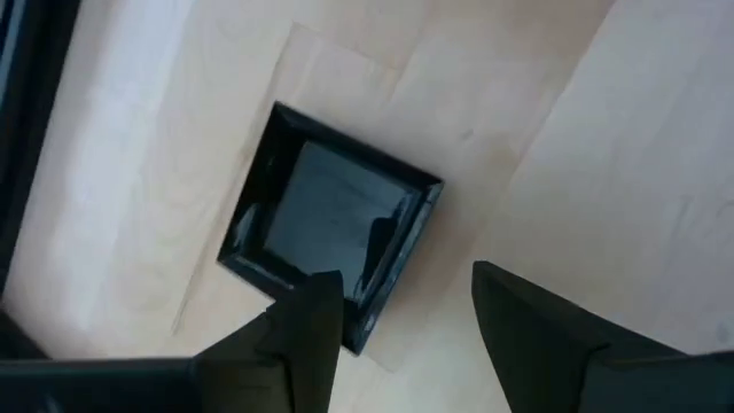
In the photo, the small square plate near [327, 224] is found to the left of the gripper.
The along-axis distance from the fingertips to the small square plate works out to 0.025 metres.
